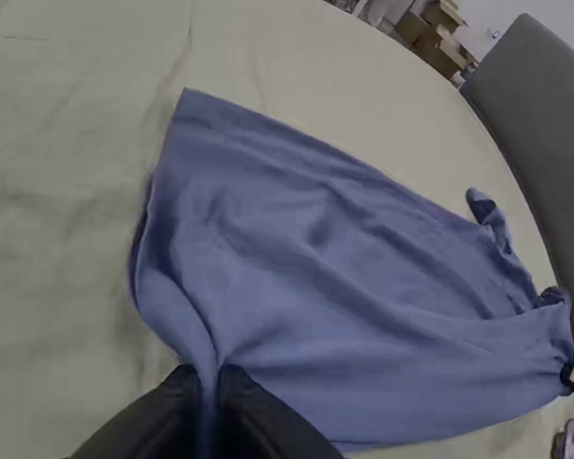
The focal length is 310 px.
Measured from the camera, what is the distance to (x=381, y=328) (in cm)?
20.2

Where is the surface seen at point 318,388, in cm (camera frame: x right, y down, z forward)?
(2.2, 8.9, 16.2)

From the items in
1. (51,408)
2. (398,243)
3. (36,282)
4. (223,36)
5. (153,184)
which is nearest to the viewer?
(51,408)

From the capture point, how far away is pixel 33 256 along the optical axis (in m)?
0.14

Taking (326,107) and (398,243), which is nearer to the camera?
(398,243)

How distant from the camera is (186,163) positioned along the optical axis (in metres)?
0.23

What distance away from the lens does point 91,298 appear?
154 millimetres

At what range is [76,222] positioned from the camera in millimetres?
170

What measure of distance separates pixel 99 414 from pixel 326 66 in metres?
0.56

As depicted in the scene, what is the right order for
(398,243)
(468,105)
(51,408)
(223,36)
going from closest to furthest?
(51,408)
(398,243)
(223,36)
(468,105)

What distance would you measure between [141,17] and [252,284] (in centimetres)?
41.1

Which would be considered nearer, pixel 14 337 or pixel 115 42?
pixel 14 337

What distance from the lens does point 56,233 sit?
15.9 centimetres

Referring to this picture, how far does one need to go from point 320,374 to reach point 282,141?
18.4 cm

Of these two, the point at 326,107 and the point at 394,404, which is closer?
the point at 394,404

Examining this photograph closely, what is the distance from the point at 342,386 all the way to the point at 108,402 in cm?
13.4

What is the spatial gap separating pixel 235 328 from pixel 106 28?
1.280 ft

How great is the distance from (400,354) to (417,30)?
6.05 m

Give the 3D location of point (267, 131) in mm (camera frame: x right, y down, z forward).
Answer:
(-15, -85, 262)

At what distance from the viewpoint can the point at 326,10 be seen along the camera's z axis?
2.681ft

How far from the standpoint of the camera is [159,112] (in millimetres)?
256

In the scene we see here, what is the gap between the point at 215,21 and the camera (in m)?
0.42

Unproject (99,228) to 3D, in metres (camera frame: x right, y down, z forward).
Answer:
(-0.122, -0.001, 0.177)
